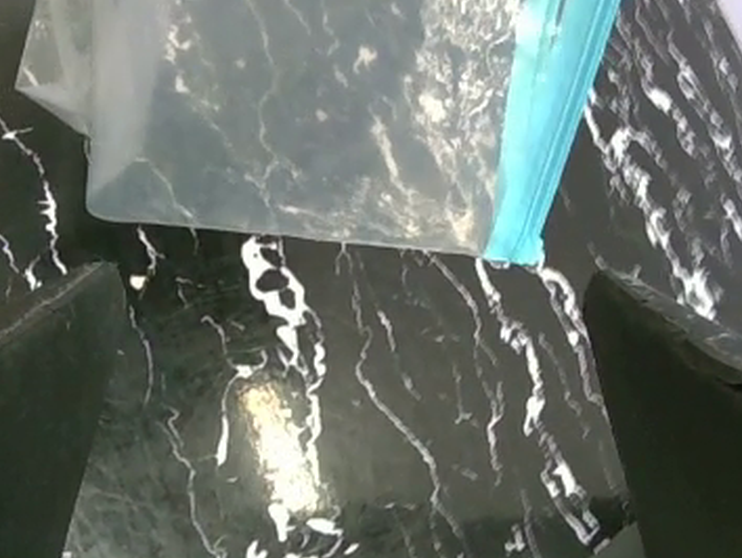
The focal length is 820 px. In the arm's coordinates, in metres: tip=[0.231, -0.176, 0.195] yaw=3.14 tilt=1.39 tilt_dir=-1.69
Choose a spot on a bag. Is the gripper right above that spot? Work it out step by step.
Bag: at (437, 26)
Going straight down, the gripper lands at: (60, 452)
Gap right in the image ≈ 0.036 m
Gap up in the image ≈ 0.090 m
Image right, in the arm's axes = (cos(yaw), sin(yaw)) = (cos(3.14), sin(3.14)) = (-1.000, 0.002)
Image up, in the arm's axes = (-sin(yaw), cos(yaw)) = (-0.002, -1.000)
Move = gap right * image right + gap up * image up = 0.036 * (-1.000, 0.002) + 0.090 * (-0.002, -1.000) = (-0.036, -0.090) m
New position = tip + move = (0.231, -0.176) + (-0.036, -0.090) = (0.195, -0.266) m
Length of the move = sqrt((-0.036)^2 + (-0.090)^2) = 0.097 m
Lined up (within 0.02 m)? 0.097 >= 0.02, so no
